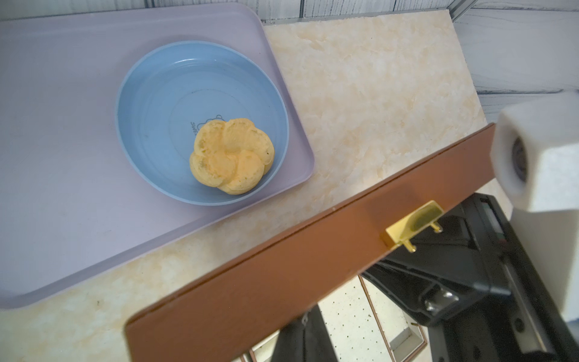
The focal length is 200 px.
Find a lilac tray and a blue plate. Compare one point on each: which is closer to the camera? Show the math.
Lilac tray: pixel (85, 216), depth ≈ 22.1 cm
Blue plate: pixel (194, 82), depth ≈ 26.7 cm
Compare the depths: 22.1 < 26.7
Answer: lilac tray
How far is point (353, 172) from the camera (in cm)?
34.5
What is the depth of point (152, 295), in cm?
23.6
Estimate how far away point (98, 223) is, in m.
0.225
